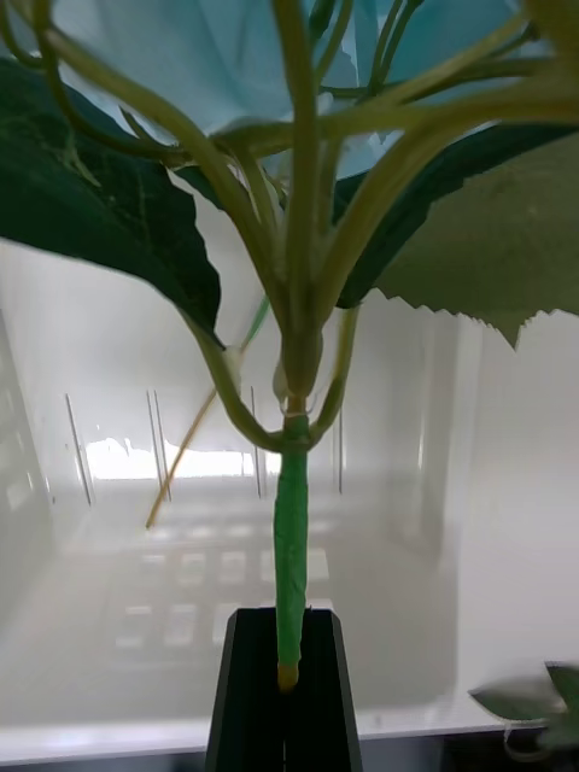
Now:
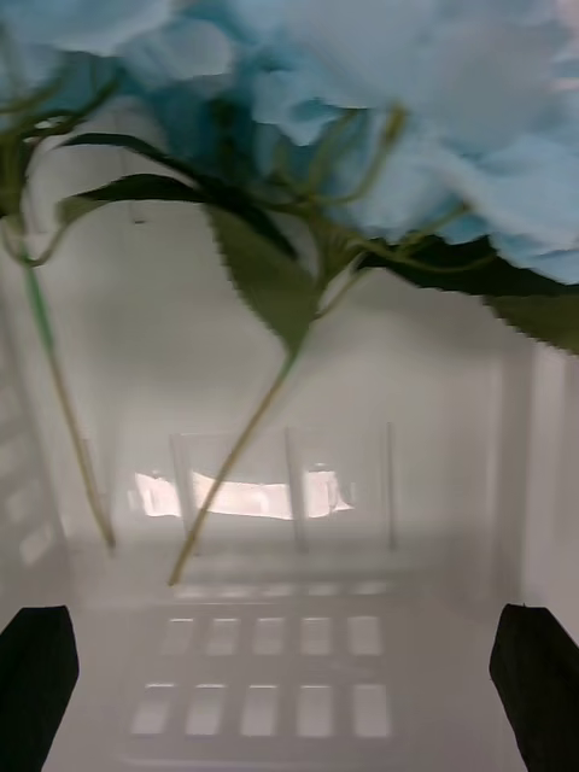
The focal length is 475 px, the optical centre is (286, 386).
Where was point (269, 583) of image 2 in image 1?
[233, 524]
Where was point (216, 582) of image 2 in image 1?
[185, 524]
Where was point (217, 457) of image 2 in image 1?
[189, 413]
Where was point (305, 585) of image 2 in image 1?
[264, 526]
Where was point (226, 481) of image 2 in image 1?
[196, 434]
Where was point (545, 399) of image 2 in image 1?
[469, 366]
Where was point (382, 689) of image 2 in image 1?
[329, 604]
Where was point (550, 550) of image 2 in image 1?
[470, 493]
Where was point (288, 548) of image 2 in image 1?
[250, 493]
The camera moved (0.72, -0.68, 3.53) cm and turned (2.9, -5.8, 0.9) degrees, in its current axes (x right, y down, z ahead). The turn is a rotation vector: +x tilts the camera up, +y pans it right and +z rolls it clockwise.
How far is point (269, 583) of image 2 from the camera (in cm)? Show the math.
Match in image 1: (233, 524)
Lens distortion: small
With the camera's turn undone = (233, 524) rotated by (-2.9, 5.8, -0.9) degrees = (283, 550)
Disparity in y = 550 - 583 = -33 px
Pixels from centre = 550 - 386 = 164 px
Depth = (focal length · move down - pixels from centre · move ahead) / disparity = (475 · (-0.68) - 164 · 3.53) / (-33) = (-323 - 578.92) / (-33) = -901.92 / (-33) = 27.3 cm
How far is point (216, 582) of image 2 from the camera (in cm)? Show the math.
Match in image 1: (185, 524)
Lens distortion: small
With the camera's turn undone = (185, 524) rotated by (-2.9, 5.8, -0.9) degrees = (236, 549)
Disparity in y = 549 - 582 = -33 px
Pixels from centre = 549 - 386 = 163 px
Depth = (focal length · move down - pixels from centre · move ahead) / disparity = (475 · (-0.68) - 163 · 3.53) / (-33) = (-323 - 575.39) / (-33) = -898.39 / (-33) = 27.2 cm
